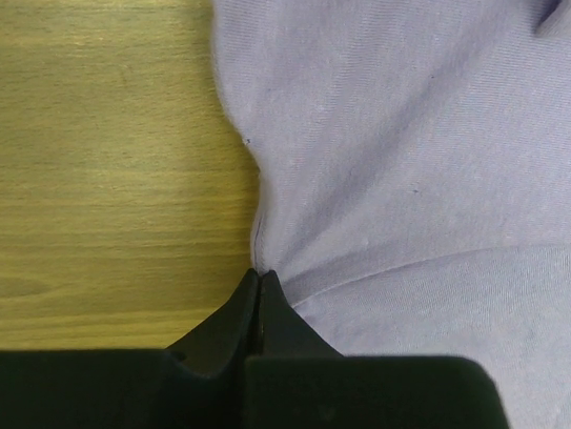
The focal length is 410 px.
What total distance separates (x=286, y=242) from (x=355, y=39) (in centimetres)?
6.8

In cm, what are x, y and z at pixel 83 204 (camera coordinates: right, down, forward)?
(-6.7, -0.3, 13.5)

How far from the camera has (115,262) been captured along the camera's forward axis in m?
0.145

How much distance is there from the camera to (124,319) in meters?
0.156

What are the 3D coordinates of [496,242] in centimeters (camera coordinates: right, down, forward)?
(7.9, 1.0, 15.4)

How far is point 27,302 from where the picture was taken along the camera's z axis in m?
0.149

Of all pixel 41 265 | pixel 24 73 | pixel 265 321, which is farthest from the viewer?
pixel 41 265

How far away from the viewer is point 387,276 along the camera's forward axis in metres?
0.156

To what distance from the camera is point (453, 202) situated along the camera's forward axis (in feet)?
0.479

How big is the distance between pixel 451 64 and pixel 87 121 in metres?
0.112

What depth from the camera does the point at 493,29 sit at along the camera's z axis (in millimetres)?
123

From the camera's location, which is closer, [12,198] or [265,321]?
[265,321]

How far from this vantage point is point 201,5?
4.48 inches

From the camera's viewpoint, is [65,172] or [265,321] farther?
[65,172]

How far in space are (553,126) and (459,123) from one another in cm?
3.3

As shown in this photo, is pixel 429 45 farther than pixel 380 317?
No

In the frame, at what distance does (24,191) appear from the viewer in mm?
132

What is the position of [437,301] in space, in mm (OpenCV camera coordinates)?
(60, 34, 162)

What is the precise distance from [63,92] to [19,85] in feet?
0.040

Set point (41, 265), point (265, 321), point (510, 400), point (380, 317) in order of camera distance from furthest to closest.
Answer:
1. point (510, 400)
2. point (380, 317)
3. point (41, 265)
4. point (265, 321)

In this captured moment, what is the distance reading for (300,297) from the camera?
0.155 m

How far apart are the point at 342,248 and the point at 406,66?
0.209ft

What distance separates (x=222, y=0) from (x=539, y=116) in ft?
0.348
